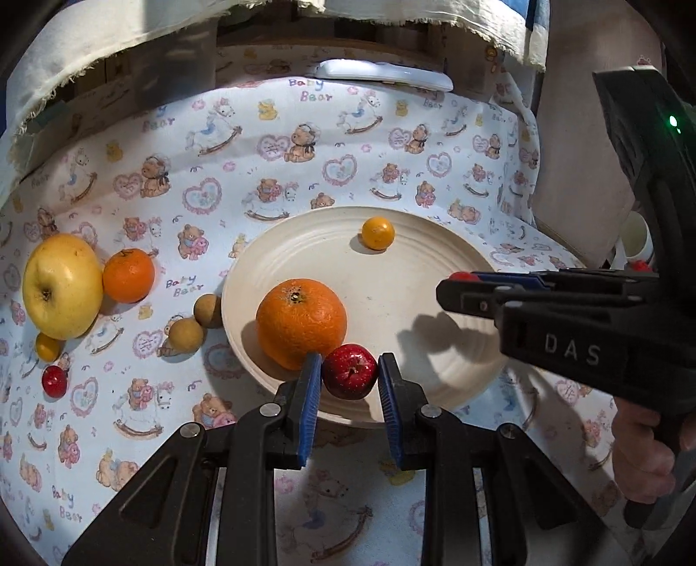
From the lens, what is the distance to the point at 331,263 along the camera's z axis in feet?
0.69

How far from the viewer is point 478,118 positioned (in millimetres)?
261

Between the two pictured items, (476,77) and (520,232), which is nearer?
(476,77)

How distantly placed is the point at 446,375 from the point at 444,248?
0.12 meters

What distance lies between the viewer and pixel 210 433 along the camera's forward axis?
6.7cm

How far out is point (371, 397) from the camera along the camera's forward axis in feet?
0.45

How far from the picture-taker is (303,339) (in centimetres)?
12.6

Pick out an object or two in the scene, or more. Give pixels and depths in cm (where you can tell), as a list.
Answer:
- mandarin [128, 275]: 16.1 cm
- large orange [301, 322]: 12.7 cm
- small red apple [350, 371]: 11.0 cm
- yellow apple [61, 285]
- cream plate [440, 270]: 21.5 cm

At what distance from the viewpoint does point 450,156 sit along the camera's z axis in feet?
0.93

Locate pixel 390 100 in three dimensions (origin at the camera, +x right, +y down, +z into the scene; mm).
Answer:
(42, -183, 207)

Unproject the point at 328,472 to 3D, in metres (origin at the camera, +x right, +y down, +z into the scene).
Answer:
(-0.009, 0.090, 0.110)

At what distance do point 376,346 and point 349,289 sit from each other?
0.164 ft

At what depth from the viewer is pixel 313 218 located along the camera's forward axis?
0.746ft

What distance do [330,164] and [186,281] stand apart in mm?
169

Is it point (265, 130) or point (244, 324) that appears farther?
point (265, 130)

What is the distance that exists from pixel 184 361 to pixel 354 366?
11.7 centimetres

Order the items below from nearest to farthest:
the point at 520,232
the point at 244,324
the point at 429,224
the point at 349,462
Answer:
the point at 349,462
the point at 244,324
the point at 429,224
the point at 520,232

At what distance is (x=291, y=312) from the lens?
0.13m
